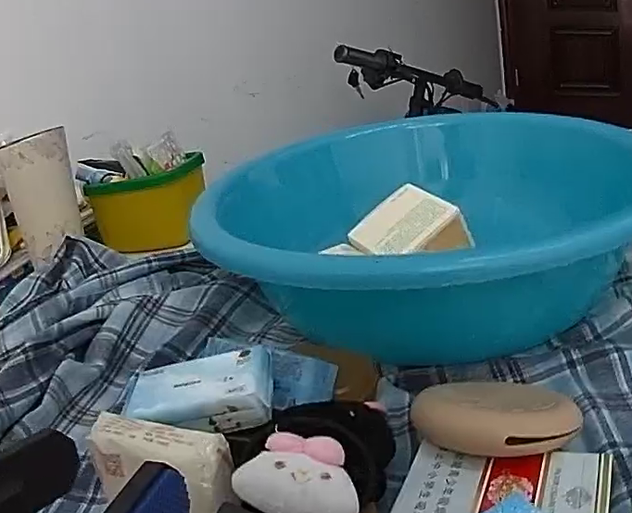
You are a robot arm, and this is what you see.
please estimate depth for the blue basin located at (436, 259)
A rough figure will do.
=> approx. 25 cm
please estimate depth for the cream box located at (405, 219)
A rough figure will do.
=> approx. 37 cm
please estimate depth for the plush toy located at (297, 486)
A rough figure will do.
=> approx. 19 cm
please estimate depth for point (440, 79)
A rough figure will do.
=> approx. 122 cm
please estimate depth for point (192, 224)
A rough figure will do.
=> approx. 37 cm
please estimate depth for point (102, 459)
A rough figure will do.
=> approx. 24 cm
